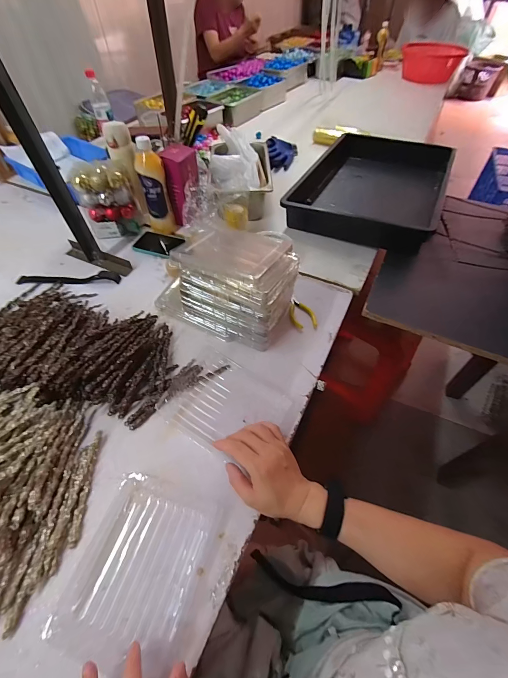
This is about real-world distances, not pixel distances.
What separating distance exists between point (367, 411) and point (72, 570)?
0.967 m

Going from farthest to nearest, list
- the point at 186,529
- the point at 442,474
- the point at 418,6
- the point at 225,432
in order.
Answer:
the point at 418,6, the point at 442,474, the point at 225,432, the point at 186,529

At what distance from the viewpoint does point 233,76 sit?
4.786ft

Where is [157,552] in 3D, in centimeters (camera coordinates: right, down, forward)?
(-12.3, 27.2, 38.4)

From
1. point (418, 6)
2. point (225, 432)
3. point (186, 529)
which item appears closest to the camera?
point (186, 529)

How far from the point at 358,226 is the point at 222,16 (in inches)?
76.34

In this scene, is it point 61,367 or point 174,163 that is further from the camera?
point 174,163

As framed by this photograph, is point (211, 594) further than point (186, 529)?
No

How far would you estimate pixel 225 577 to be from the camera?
372 mm

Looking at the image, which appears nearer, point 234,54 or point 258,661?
point 258,661

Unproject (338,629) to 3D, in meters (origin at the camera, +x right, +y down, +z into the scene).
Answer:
(0.122, 0.417, 0.433)

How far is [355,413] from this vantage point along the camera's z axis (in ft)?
3.640

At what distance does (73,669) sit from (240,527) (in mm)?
217

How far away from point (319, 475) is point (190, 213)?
3.229 feet

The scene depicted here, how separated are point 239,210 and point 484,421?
1255 mm

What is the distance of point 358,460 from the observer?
1.098m

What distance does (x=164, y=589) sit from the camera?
362mm

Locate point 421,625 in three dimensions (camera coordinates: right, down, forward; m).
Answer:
(0.124, 0.211, 0.222)

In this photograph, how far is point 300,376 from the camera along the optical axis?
54.2 centimetres

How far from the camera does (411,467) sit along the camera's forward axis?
1077 mm

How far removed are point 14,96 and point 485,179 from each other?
218.5 cm

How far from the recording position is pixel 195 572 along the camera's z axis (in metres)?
0.372

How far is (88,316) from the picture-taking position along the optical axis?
0.554 meters
